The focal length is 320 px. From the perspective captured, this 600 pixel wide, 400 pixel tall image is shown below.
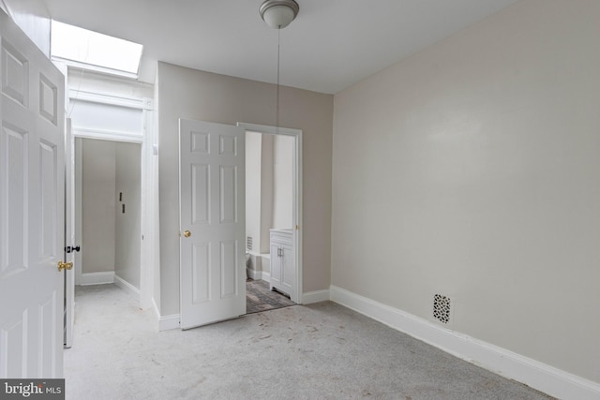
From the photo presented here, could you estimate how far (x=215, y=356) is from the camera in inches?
103

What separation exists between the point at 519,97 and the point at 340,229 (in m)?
2.34

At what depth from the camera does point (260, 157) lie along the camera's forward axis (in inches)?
210

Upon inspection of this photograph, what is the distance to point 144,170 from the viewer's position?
3752 mm

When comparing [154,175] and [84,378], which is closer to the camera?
[84,378]

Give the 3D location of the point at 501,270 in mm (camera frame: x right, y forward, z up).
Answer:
(1520, 2396, -531)

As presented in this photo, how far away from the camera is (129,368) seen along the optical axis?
95.7 inches

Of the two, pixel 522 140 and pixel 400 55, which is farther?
pixel 400 55

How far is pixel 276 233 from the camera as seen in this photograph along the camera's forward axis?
4.55 meters

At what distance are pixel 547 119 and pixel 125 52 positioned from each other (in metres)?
3.85

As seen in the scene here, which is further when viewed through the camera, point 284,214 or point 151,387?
point 284,214

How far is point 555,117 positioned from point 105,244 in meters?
5.76

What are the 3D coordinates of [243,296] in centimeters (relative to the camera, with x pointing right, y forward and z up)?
(-63, 351, -107)

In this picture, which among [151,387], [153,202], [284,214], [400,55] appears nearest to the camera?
[151,387]

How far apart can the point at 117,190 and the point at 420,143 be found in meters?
4.50

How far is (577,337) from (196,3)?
339 cm

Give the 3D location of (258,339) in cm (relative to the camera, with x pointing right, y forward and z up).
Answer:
(-39, 295, -130)

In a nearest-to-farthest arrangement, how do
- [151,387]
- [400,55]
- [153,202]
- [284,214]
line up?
1. [151,387]
2. [400,55]
3. [153,202]
4. [284,214]

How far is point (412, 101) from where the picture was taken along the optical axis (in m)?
3.10

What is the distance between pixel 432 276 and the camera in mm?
2895

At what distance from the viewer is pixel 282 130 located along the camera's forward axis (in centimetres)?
384

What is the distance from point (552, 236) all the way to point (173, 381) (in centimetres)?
280

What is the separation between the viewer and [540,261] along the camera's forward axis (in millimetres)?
2180
